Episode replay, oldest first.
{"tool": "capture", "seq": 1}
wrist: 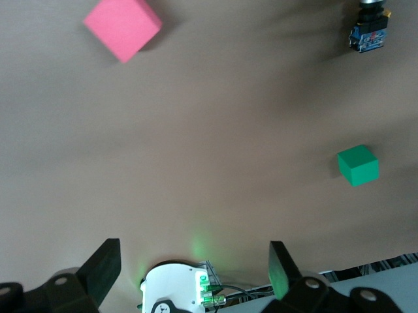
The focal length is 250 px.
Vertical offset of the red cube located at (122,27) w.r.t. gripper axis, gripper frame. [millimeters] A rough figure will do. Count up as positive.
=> 200
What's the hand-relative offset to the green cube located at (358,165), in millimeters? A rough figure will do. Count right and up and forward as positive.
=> [276, 26, 293]
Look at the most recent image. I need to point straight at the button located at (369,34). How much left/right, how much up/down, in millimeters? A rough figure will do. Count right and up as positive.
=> [224, 216]
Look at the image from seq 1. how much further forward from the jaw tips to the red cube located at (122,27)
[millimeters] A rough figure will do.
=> 137
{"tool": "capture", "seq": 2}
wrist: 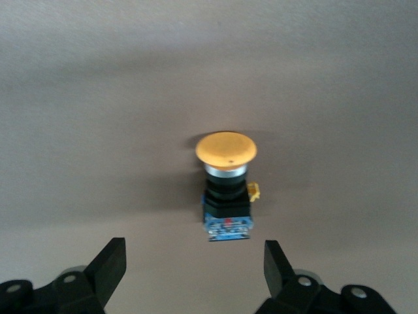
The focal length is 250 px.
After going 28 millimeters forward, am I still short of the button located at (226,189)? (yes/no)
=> no
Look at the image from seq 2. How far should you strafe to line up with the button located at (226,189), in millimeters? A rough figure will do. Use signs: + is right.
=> 21
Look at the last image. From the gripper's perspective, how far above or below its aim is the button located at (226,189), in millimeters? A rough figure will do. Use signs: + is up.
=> 41
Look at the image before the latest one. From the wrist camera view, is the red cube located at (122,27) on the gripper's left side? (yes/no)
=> yes
